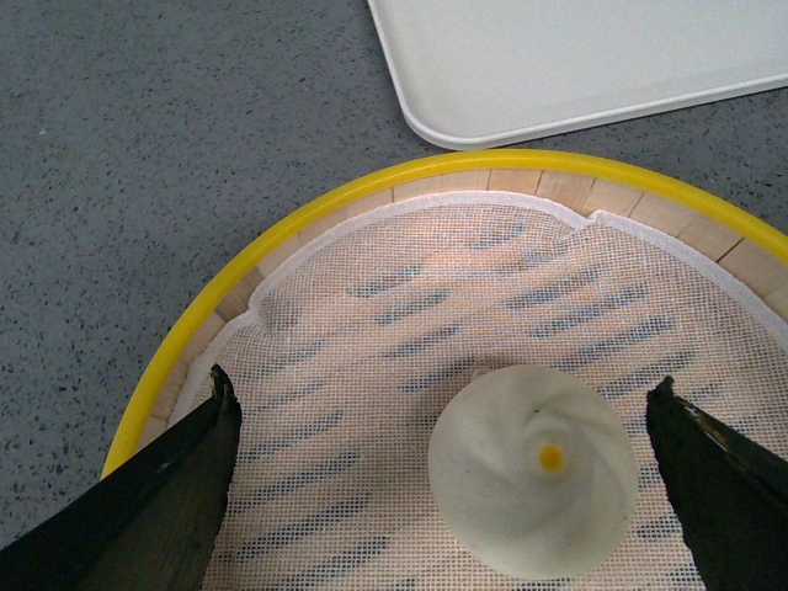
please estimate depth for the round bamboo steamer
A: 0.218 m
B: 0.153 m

B

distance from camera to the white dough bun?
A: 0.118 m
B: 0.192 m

A

